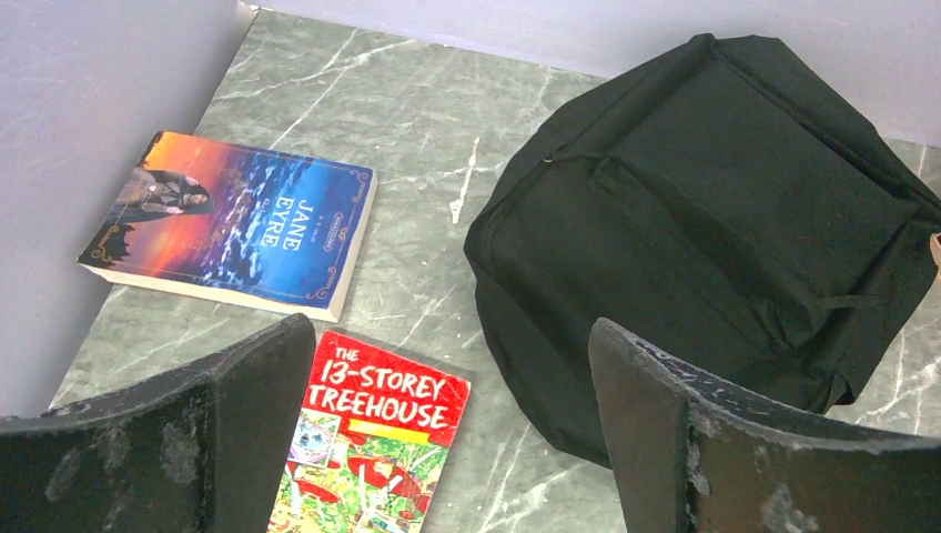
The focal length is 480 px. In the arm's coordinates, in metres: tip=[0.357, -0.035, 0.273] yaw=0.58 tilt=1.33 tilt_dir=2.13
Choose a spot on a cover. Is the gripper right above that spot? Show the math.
Cover: pixel (383, 404)
Where the gripper would land: (434, 424)
Gap right in the image: about -0.041 m
Gap up in the image: about 0.015 m
Image right, in the arm's axes = (cos(yaw), sin(yaw)) = (cos(0.58), sin(0.58)) = (0.836, 0.548)
Image up, in the arm's axes = (-sin(yaw), cos(yaw)) = (-0.548, 0.836)
Move = gap right * image right + gap up * image up = -0.041 * (0.836, 0.548) + 0.015 * (-0.548, 0.836) = (-0.042, -0.010) m
Goal = tip + move = (0.357, -0.035) + (-0.042, -0.010) = (0.315, -0.045) m
Distance to move = sqrt((-0.042)^2 + (-0.010)^2) = 0.043 m
Lined up (within 0.02 m)? 0.043 >= 0.02, so no
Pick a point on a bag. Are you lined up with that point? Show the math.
Bag: pixel (710, 213)
Where the gripper would land: (434, 424)
Gap right in the image: about 0.224 m
Gap up in the image: about 0.168 m
Image right, in the arm's axes = (cos(yaw), sin(yaw)) = (cos(0.58), sin(0.58)) = (0.836, 0.548)
Image up, in the arm's axes = (-sin(yaw), cos(yaw)) = (-0.548, 0.836)
Move = gap right * image right + gap up * image up = 0.224 * (0.836, 0.548) + 0.168 * (-0.548, 0.836) = (0.095, 0.263) m
Goal = tip + move = (0.357, -0.035) + (0.095, 0.263) = (0.452, 0.228) m
Distance to move = sqrt(0.095^2 + 0.263^2) = 0.280 m
Lined up (within 0.02 m)? 0.280 >= 0.02, so no
